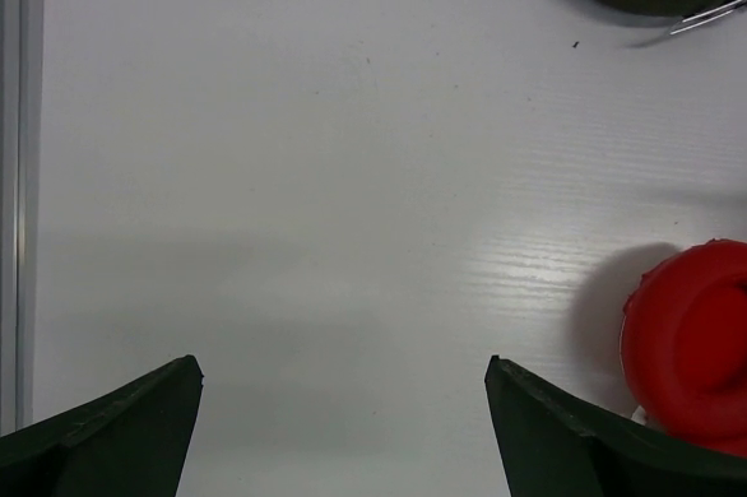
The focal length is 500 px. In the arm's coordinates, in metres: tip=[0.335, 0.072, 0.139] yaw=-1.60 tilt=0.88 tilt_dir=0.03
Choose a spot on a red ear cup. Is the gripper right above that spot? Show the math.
Red ear cup: pixel (704, 345)
Where the gripper would land: (368, 341)
Error right in the image ≈ 0.160 m
Error up in the image ≈ 0.000 m
Image right, in the arm's axes = (cos(yaw), sin(yaw)) = (cos(-1.60), sin(-1.60)) = (-0.029, -1.000)
Image up, in the arm's axes = (-sin(yaw), cos(yaw)) = (1.000, -0.029)
Move = error right × image right + error up × image up = 0.160 × (-0.029, -1.000) + 0.000 × (1.000, -0.029) = (-0.005, -0.160) m
Goal = tip + move = (0.335, 0.072) + (-0.005, -0.160) = (0.330, -0.088) m
Distance to move = √((-0.005)² + (-0.160)²) = 0.160 m
Lined up (within 0.02 m)? 0.160 ≥ 0.02, so no
